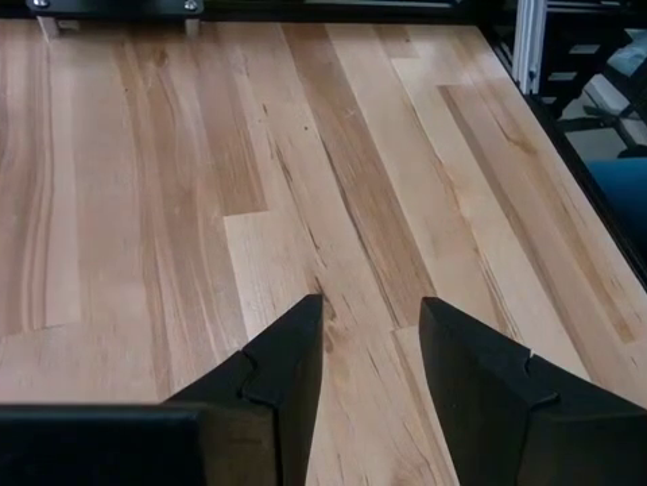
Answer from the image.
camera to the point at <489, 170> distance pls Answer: About 14.8 inches.
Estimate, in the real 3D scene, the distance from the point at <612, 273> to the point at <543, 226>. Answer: About 2.6 inches.
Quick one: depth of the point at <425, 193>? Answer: About 13.7 inches.
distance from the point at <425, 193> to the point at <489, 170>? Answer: About 2.9 inches.
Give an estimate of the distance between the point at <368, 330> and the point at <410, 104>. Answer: About 8.8 inches.
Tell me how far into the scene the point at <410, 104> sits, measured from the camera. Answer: About 15.7 inches.
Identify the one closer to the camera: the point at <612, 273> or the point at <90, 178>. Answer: The point at <90, 178>.
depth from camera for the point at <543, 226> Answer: About 14.0 inches.
